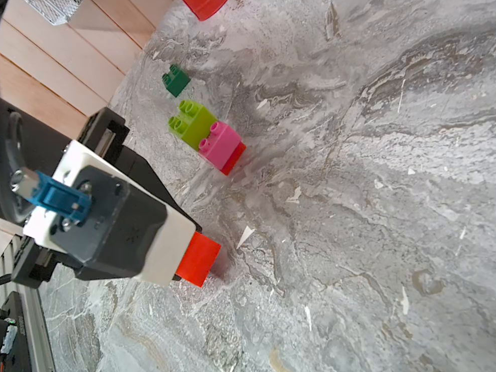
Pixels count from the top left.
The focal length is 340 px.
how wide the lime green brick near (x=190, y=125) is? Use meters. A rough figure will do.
0.03
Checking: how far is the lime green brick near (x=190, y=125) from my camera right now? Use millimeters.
287
